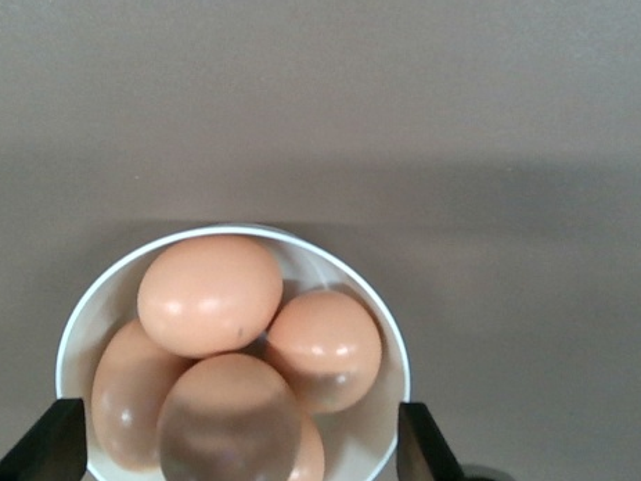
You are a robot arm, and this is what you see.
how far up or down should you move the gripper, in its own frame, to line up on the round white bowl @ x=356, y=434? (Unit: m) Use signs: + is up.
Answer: -0.025
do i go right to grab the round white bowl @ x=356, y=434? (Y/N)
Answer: Y
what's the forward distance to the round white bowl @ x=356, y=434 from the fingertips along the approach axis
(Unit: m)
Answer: 0.033
